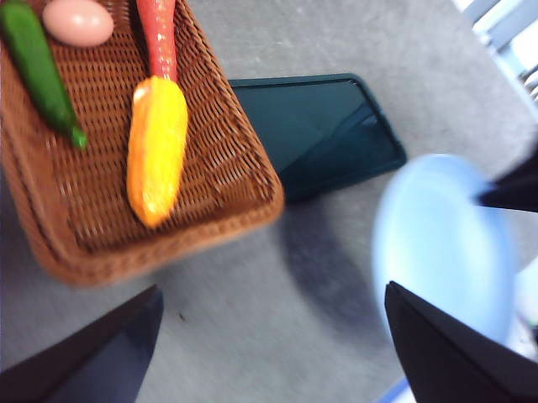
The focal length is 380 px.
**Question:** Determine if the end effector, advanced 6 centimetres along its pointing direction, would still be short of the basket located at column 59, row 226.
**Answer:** Yes.

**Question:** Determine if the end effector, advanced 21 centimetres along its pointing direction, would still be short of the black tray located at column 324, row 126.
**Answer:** Yes.

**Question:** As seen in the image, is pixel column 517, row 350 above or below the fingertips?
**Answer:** Below.

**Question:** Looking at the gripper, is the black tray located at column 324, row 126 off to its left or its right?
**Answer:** right

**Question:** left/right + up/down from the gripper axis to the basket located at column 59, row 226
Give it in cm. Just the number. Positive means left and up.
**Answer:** [15.3, -4.0]

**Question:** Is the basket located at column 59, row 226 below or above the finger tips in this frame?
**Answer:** Above.

